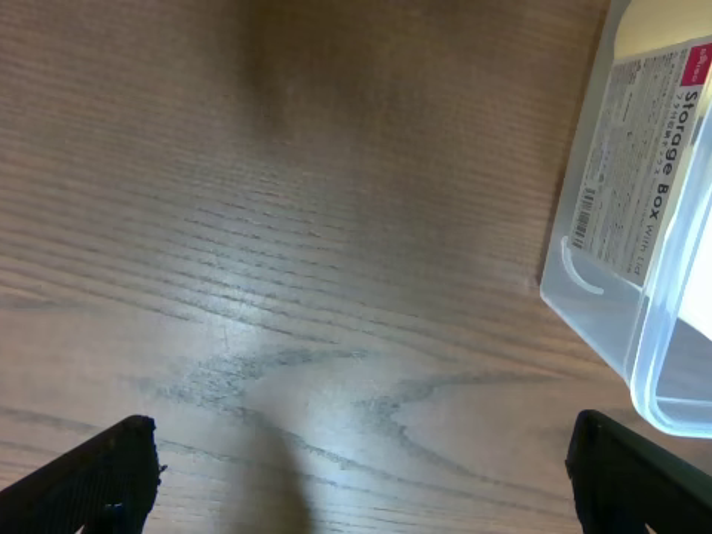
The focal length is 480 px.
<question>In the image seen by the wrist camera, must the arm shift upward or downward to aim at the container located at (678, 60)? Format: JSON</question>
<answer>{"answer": "up"}</answer>
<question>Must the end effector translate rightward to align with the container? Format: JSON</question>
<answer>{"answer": true}</answer>
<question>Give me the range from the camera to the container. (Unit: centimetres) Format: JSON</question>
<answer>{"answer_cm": 15.7}</answer>
